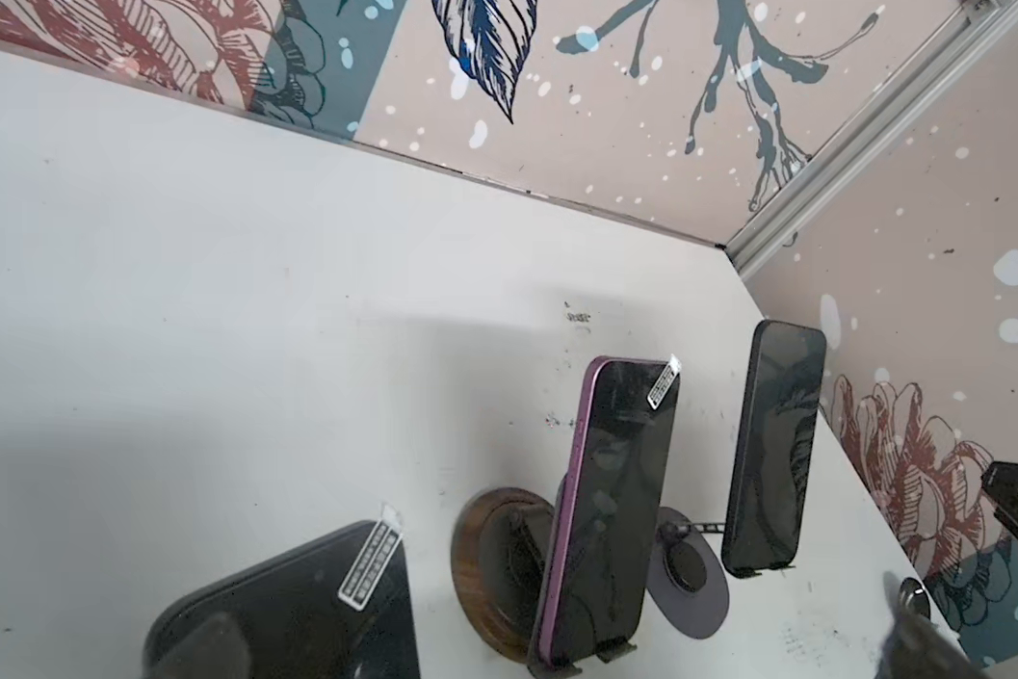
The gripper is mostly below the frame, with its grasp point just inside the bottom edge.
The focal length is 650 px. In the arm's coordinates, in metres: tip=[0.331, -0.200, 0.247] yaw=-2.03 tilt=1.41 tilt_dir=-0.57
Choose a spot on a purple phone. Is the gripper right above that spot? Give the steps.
Purple phone: pixel (613, 510)
Spot straight below the gripper: below the picture
Offset right in the picture ≈ 0.137 m
Offset up in the picture ≈ 0.152 m
Picture right, in the arm's axes = (cos(yaw), sin(yaw)) = (cos(-2.03), sin(-2.03)) = (-0.443, -0.896)
Picture up, in the arm's axes = (-sin(yaw), cos(yaw)) = (0.896, -0.443)
Move = offset right × picture right + offset up × picture up = 0.137 × (-0.443, -0.896) + 0.152 × (0.896, -0.443) = (0.076, -0.190) m
Target = tip + move = (0.331, -0.200) + (0.076, -0.190) = (0.407, -0.390) m
Length of the move = √(0.076² + (-0.190)²) = 0.205 m
Lined up (within 0.02 m)? 0.205 ≥ 0.02, so no
